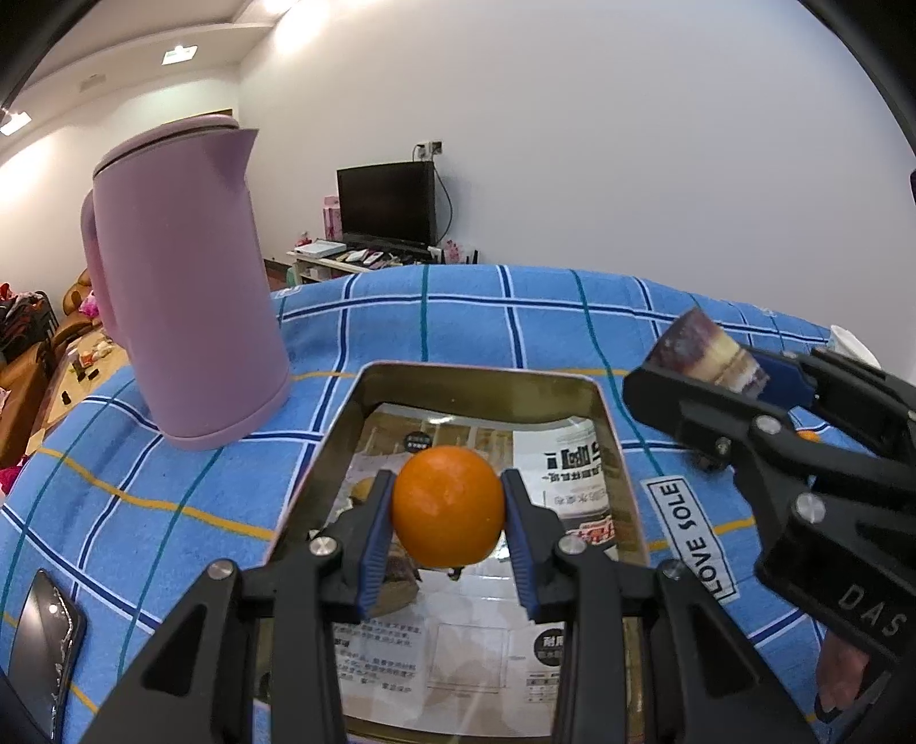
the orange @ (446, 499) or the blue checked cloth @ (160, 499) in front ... the orange
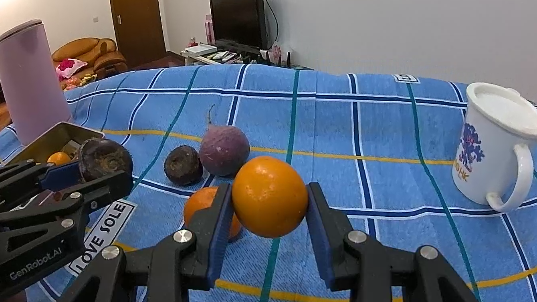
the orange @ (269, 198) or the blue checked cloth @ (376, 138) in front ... the orange
